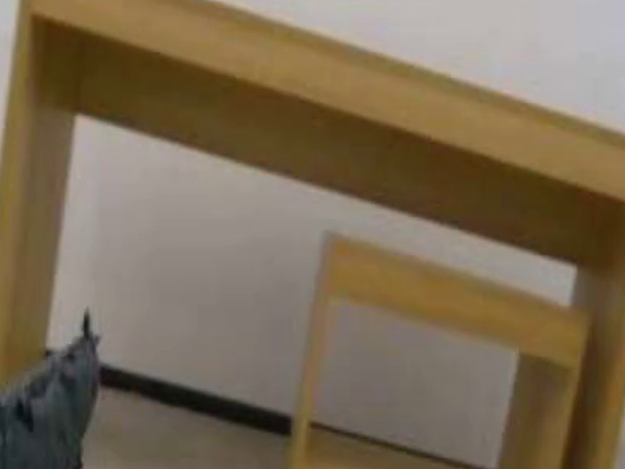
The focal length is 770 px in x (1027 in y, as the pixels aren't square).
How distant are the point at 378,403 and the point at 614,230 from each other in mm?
747

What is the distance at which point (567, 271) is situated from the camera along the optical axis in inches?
85.68

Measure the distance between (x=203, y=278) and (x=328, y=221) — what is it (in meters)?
0.362

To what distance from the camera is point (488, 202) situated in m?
1.855

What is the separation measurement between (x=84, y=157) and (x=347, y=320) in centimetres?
77.7

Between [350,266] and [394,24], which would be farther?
[394,24]

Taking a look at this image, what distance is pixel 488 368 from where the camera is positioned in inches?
83.85

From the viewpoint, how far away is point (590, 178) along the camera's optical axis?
1.552 m

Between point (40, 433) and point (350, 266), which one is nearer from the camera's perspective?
point (40, 433)

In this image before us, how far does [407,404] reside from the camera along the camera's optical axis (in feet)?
6.959

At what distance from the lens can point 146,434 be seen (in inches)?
72.82

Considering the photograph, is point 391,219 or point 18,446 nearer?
point 18,446

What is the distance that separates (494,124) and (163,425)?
3.230 ft

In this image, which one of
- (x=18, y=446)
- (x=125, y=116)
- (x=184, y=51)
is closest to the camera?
(x=18, y=446)

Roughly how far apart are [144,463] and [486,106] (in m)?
0.919

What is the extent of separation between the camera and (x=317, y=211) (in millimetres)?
2141

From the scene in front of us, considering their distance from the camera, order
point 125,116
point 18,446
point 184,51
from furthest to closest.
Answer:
point 125,116 → point 184,51 → point 18,446

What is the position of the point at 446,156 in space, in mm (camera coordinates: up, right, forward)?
(133, 313, 1799)

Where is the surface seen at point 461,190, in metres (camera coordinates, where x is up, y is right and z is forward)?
(0.075, 0.357, 1.850)

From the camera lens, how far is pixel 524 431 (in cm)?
174.0

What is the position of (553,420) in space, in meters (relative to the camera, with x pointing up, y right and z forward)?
(-0.297, 0.513, 1.590)

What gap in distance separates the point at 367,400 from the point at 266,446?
0.309 m

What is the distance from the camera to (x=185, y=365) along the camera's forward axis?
2.115 metres
